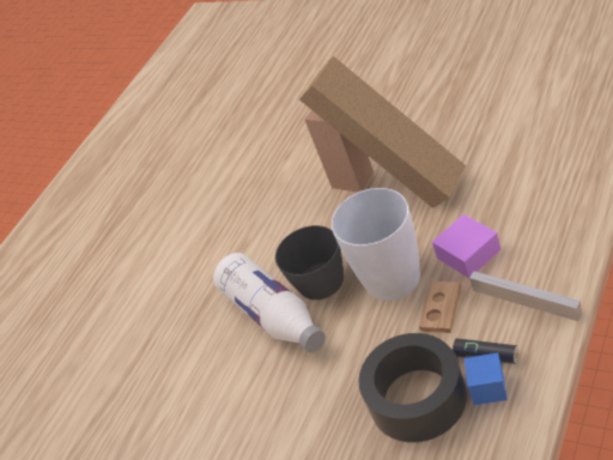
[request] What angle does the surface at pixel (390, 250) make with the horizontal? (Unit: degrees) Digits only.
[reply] 88
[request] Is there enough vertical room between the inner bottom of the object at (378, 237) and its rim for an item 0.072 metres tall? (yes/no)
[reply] Yes.
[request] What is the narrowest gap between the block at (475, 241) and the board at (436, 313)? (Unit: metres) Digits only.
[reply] 0.015
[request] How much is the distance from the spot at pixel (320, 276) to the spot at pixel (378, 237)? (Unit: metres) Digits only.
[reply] 0.095
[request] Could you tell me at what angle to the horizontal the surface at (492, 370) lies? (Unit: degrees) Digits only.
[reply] 1
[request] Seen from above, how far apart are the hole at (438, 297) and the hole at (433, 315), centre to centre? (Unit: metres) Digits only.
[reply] 0.027
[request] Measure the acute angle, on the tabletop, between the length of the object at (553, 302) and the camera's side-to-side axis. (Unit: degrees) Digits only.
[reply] 35
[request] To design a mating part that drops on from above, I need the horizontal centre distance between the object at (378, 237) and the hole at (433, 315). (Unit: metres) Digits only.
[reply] 0.091
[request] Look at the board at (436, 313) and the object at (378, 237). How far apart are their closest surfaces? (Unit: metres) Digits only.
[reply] 0.017
